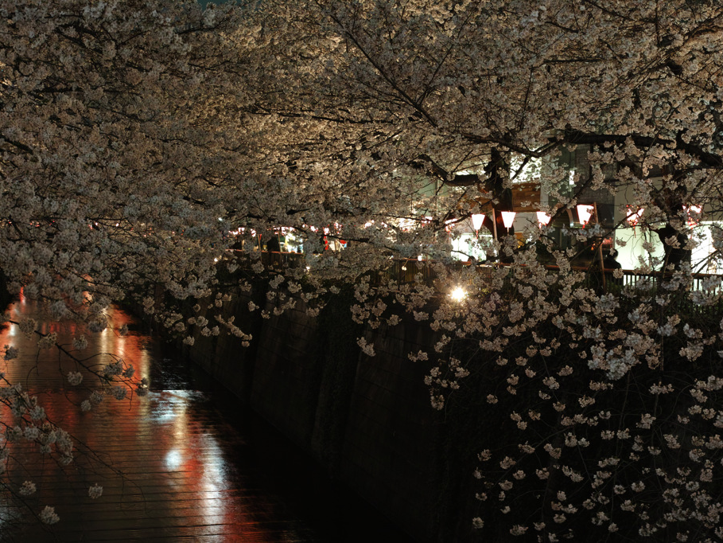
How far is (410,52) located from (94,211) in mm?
5280

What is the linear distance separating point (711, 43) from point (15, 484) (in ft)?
32.0

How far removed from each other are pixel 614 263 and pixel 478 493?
202 inches

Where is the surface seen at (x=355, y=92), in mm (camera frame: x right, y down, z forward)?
(-69, -2229, 9673)

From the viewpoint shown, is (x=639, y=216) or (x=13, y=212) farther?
(x=639, y=216)

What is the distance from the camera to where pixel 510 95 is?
27.9 feet

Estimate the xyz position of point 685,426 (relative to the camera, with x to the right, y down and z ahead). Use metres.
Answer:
(2.59, 1.24, 6.18)

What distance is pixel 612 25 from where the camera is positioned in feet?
24.5

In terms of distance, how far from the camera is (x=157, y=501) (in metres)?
11.2

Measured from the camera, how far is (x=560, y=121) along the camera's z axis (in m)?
7.66

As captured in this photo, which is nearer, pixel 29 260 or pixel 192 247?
pixel 29 260

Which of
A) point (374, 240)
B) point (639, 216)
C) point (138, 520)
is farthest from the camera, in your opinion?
point (138, 520)

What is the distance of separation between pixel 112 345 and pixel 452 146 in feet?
64.4

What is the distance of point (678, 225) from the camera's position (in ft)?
18.9

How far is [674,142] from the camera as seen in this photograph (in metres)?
7.39

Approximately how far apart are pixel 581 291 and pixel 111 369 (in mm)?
3741

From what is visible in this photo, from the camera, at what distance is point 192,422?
16387 millimetres

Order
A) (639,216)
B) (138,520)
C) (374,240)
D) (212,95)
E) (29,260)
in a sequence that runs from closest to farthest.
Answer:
(29,260), (639,216), (374,240), (138,520), (212,95)

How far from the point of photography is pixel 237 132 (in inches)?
493

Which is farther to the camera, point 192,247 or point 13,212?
point 192,247

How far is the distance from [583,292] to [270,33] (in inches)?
376

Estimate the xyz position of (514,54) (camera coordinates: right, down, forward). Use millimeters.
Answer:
(1635, -2320, 8278)

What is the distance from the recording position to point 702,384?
17.9 feet
